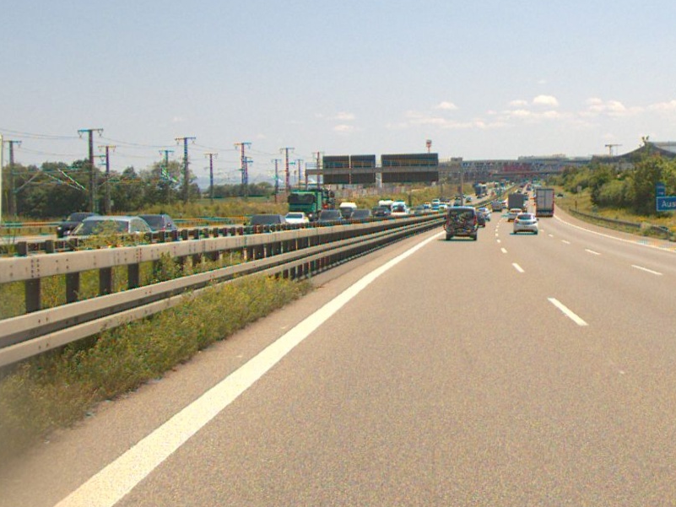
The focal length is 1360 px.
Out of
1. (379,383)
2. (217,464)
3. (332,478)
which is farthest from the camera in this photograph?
(379,383)

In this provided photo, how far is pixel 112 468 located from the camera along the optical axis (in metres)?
8.37

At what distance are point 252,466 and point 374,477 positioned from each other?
0.79 meters

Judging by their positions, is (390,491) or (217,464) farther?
(217,464)

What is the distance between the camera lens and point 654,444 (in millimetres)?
9208

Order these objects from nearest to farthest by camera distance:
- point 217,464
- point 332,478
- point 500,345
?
point 332,478 → point 217,464 → point 500,345

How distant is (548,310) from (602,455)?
13.7m

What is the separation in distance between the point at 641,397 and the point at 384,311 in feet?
34.3

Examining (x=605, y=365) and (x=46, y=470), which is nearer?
(x=46, y=470)

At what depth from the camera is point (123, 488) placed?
25.4 ft

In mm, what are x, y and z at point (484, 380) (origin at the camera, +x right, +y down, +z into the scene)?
(1364, 1134, 12674)

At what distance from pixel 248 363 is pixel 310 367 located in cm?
65

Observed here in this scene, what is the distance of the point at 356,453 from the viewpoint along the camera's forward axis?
887 cm

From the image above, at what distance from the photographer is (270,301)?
824 inches

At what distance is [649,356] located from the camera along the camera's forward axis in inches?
593

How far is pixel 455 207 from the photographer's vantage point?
246 ft

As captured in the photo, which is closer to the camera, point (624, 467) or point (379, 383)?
point (624, 467)

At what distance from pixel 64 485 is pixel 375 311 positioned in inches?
556

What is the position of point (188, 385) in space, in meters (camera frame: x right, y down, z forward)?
(-1.32, 1.12, 12.34)

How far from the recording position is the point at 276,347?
52.2ft

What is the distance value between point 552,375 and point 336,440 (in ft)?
14.2

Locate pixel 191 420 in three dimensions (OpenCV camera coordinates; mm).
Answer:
(-1072, 1175, 10262)

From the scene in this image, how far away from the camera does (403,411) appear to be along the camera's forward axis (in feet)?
35.9
